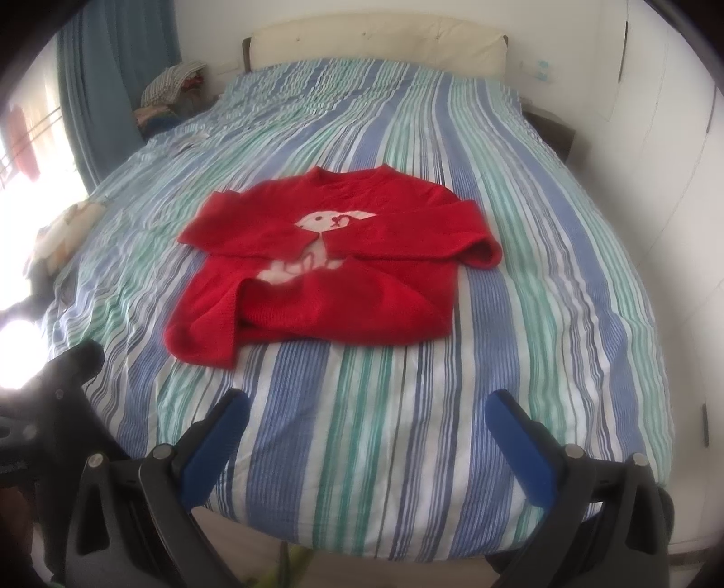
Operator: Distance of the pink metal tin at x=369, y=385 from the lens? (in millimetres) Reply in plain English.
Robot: I can't spot any pink metal tin.
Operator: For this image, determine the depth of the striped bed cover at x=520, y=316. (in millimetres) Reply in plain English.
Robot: Roughly 295 millimetres from the viewpoint.
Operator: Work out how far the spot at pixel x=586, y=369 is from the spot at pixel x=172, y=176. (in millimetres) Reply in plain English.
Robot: Just about 993 millimetres.
